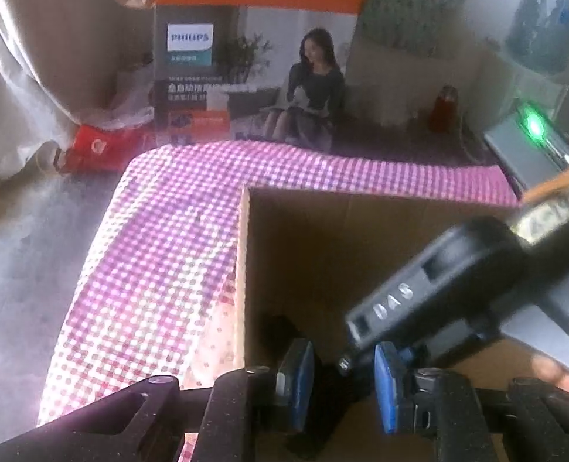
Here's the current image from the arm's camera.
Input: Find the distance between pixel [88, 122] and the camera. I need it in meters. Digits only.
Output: 1.095
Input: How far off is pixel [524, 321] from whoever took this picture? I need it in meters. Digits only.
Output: 0.177
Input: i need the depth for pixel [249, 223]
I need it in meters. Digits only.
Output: 0.252
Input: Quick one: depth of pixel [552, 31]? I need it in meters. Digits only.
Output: 1.165
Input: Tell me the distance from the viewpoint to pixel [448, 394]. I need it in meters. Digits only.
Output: 0.083
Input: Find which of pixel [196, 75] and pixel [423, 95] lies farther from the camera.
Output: pixel [423, 95]
